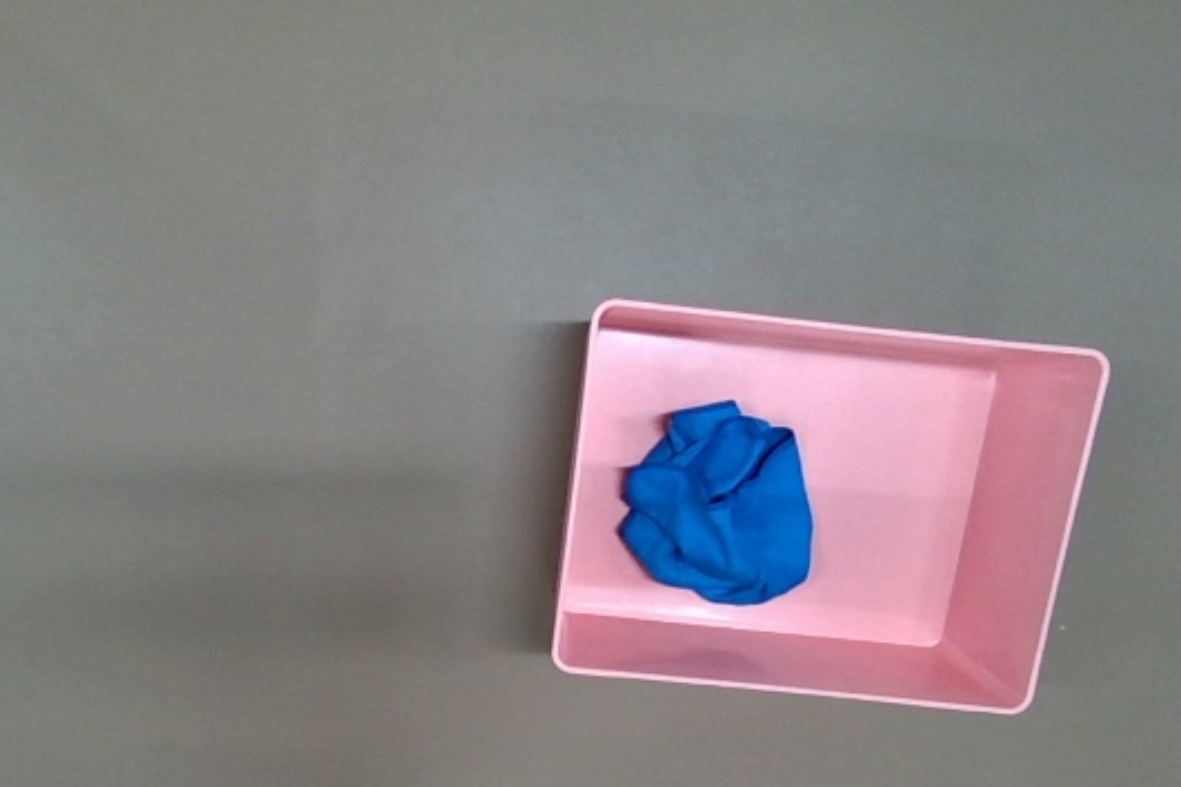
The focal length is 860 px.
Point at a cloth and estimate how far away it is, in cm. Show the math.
Location: (719, 523)
Edge pixels: (712, 600), (725, 400)
Size in pixels = sqrt((725 - 712)^2 + (600 - 400)^2) = 200 px
Real size: about 14.8 cm
Depth = focal length * real size / size in pixels = 860 * 14.8 / 200 = 63.6 cm
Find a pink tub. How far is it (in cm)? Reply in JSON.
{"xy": [946, 445], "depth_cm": 63.2}
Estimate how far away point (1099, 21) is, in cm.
57.5
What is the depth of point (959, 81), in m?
0.584
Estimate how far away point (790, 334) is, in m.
0.594
